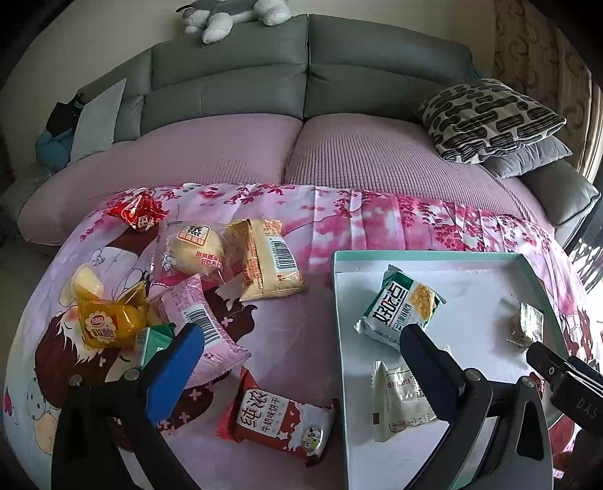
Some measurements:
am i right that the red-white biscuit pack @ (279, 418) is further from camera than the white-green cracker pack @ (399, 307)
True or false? false
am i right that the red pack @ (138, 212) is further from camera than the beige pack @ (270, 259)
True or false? true
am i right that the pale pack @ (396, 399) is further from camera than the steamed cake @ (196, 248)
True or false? false
